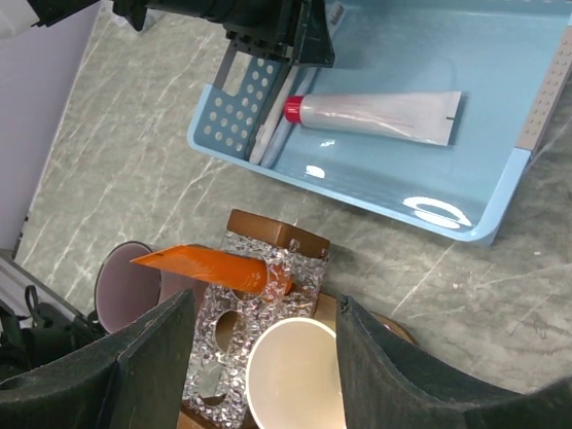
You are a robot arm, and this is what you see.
jaw tips to the blue basket seen at [491, 48] forward along the approach axis	0.28 m
end effector approach distance the red cap seen at [294, 102]	0.31 m
the blue basket seen at [491, 48] L/R of the fingertips	right
